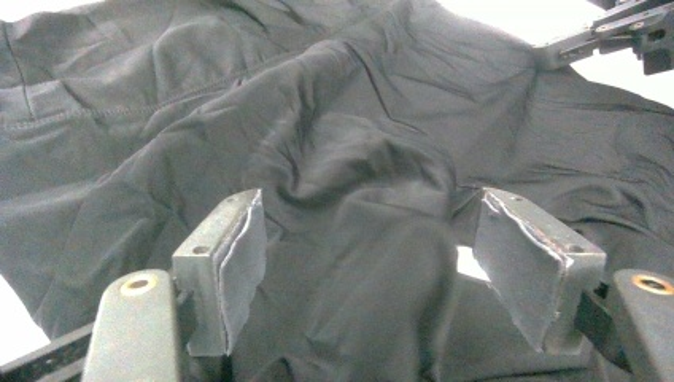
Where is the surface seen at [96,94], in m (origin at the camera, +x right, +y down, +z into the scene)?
(-0.143, -0.057, 0.202)

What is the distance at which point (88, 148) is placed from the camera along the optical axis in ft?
0.59

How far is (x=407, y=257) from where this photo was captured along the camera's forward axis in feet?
0.58

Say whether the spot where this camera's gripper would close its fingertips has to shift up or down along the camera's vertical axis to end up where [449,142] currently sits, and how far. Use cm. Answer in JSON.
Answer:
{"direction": "up", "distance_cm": 4.0}

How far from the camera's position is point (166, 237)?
6.37 inches

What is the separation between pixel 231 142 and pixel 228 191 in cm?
3.4

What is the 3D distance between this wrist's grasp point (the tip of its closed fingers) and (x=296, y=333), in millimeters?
71

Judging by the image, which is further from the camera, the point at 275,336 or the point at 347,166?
the point at 347,166

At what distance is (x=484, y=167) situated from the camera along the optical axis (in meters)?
0.22

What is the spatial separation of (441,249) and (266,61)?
0.569ft

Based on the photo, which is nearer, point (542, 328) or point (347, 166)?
point (542, 328)

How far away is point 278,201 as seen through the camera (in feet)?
0.60

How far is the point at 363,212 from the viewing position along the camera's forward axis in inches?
7.40

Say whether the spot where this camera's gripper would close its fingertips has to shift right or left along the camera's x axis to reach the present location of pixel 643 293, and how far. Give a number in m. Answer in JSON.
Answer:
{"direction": "right", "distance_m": 0.042}

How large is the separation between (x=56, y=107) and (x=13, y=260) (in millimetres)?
88

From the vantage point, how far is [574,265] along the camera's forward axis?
6.5 cm

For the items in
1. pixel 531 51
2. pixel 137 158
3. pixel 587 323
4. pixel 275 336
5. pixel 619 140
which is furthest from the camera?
pixel 531 51

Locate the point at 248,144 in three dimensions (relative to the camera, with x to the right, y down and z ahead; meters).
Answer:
(-0.052, -0.028, 0.201)

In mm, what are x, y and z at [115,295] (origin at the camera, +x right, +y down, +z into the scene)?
(-40, 19, 61)

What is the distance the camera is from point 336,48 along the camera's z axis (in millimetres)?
267

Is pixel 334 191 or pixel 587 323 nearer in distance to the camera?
pixel 587 323

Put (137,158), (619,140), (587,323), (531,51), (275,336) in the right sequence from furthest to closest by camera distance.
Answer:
(531,51)
(619,140)
(137,158)
(275,336)
(587,323)

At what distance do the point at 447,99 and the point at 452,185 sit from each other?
0.08 meters

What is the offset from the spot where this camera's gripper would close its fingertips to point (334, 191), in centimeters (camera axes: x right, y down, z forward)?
(-1.1, -0.7, 7.9)

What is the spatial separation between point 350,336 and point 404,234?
0.199ft

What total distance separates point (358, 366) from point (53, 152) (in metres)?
0.18

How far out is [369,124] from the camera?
226 mm
